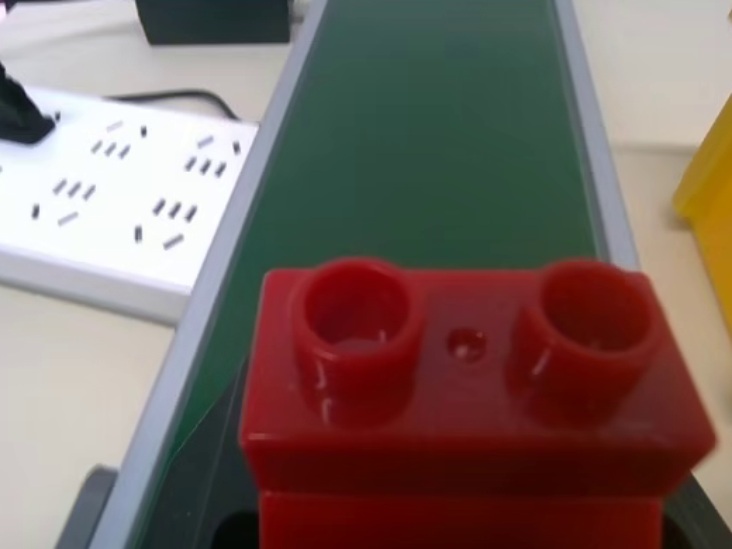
What's the 3D distance the spot at (17,541) to the spot at (28,420)? Round it.
0.04 m

Find the white power strip. Give the pixel, then the depth in m.
(72,206), 0.20 m

Find any block. Give the pixel, then the depth in m.
(466,425), 0.05 m

Is the spot at (696,204) farther from the camera than the spot at (401,162)? Write 1 for yes and 0 for no.
1

